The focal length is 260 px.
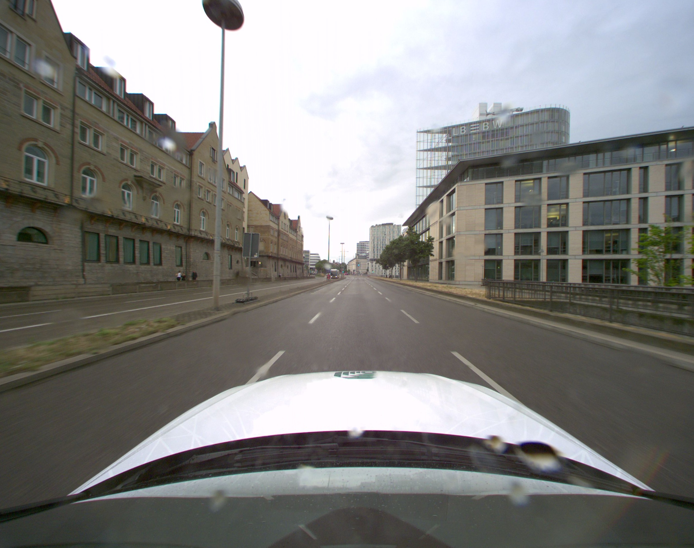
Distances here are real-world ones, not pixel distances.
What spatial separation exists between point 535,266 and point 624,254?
10836 millimetres

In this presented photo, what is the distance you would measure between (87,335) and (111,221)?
2191 cm

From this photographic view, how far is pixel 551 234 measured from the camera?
115ft

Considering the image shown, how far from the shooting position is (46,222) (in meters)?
17.1

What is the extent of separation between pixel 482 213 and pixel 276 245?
48131 mm

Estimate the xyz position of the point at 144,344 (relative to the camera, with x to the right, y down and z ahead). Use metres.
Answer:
(-4.61, 1.58, 5.79)

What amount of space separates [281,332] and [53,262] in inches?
834

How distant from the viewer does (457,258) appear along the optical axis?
38.7 meters

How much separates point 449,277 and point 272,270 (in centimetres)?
4069

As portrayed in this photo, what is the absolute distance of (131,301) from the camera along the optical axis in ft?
50.4

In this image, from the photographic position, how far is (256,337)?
245 inches

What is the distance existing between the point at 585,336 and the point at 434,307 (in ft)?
19.5

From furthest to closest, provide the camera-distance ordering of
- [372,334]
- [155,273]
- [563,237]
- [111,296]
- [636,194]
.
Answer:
1. [563,237]
2. [636,194]
3. [155,273]
4. [111,296]
5. [372,334]

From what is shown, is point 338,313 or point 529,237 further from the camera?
point 529,237

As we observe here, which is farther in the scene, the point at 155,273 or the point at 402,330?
the point at 155,273

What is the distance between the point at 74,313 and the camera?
10286 millimetres

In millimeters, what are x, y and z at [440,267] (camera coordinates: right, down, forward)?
(16012, -879, 47114)

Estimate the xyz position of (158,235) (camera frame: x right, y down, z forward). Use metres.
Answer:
(-20.09, -3.76, 27.00)

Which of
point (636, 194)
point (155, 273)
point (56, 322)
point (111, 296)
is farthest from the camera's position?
point (636, 194)

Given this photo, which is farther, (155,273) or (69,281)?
(155,273)

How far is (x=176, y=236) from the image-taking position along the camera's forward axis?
97.0 ft

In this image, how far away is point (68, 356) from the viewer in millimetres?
4500

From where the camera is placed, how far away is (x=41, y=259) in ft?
55.1
